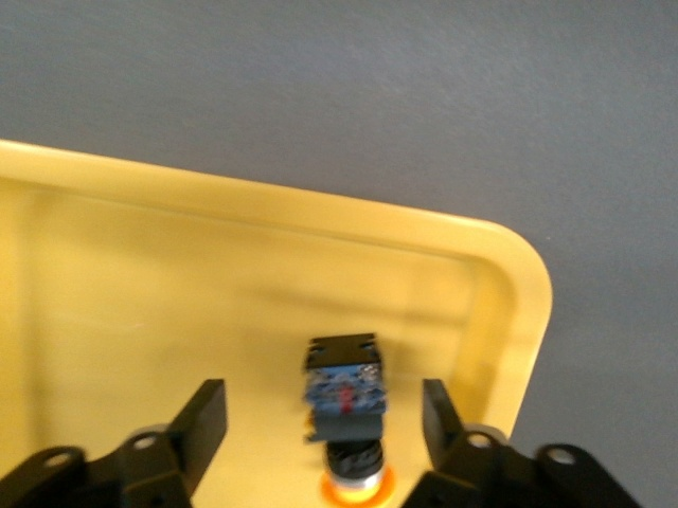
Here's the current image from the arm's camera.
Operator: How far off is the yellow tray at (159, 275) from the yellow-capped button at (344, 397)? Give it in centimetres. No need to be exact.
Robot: 10 cm
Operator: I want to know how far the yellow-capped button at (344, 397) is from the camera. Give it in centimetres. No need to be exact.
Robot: 18 cm
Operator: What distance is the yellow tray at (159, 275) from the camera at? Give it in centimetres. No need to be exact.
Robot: 20 cm
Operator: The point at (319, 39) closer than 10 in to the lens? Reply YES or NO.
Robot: YES
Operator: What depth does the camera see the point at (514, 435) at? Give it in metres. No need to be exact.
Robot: 0.22 m
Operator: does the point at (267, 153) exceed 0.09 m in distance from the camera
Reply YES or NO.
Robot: YES
